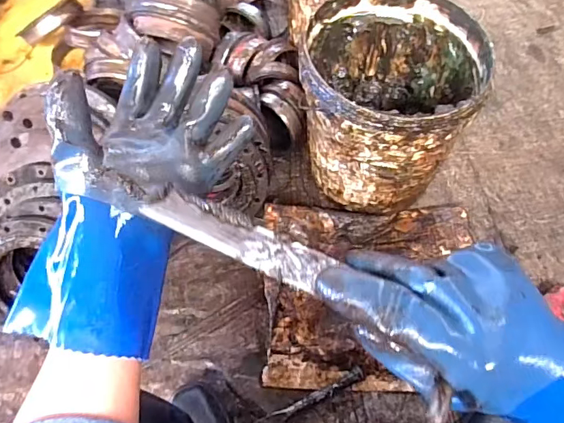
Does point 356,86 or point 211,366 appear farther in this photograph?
point 356,86

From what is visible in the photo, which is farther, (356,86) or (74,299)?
(356,86)

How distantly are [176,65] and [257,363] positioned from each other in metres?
0.57

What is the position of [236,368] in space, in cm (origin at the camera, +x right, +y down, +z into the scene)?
(-7.6, 27.2, 78.6)

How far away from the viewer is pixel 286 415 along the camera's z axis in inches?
29.48

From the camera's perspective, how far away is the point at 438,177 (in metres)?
0.92

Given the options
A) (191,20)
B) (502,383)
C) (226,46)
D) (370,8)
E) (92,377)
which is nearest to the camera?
(502,383)

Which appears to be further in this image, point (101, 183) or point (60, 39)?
point (60, 39)

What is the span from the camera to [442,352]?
9.46 inches

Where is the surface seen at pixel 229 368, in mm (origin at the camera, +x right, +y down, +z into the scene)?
(-89, 272, 786)

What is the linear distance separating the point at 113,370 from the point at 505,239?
0.77 m

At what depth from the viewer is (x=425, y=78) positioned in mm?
839

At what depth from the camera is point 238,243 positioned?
315 millimetres

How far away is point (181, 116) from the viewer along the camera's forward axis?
39.0 centimetres

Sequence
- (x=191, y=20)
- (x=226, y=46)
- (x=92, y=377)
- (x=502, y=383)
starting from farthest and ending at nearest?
(x=226, y=46), (x=191, y=20), (x=92, y=377), (x=502, y=383)

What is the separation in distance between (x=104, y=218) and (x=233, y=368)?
521 millimetres

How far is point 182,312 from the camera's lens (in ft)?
2.75

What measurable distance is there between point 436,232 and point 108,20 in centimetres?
90.9

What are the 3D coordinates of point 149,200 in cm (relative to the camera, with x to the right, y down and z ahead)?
(-9.7, -0.9, 33.5)

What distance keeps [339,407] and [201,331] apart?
275 millimetres

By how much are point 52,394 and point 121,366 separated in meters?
0.05

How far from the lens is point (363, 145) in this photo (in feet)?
2.26

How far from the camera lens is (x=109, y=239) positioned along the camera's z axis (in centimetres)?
34.0
